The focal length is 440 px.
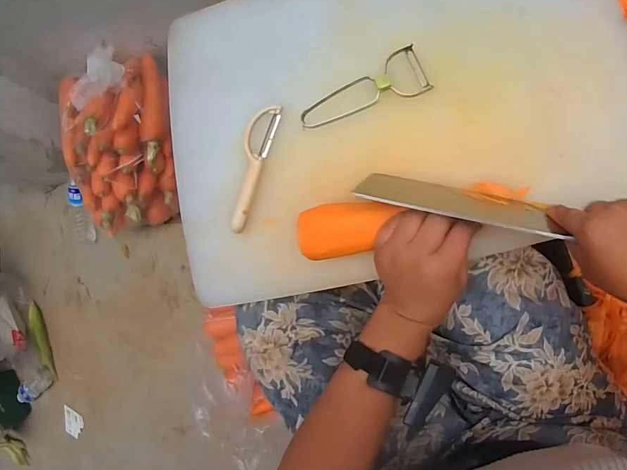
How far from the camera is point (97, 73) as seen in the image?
0.681 metres

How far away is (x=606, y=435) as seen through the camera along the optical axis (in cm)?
37.5

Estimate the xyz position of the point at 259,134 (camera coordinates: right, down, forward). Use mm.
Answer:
(-61, -106, 465)

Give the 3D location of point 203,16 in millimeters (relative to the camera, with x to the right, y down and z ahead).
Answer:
(-149, -253, 471)

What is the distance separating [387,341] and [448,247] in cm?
10.4

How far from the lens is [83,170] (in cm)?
79.0

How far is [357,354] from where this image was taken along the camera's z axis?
38.9 centimetres

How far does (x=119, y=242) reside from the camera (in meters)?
1.032

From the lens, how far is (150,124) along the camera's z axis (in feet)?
2.607

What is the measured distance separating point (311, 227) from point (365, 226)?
5.1cm

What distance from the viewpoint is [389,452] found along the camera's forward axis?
1.506 feet

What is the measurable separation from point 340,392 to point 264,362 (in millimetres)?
152

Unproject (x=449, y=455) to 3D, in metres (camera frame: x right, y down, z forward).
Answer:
(0.137, 0.257, 0.434)

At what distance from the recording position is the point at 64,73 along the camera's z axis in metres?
0.772

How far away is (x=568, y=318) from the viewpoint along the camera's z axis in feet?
1.415
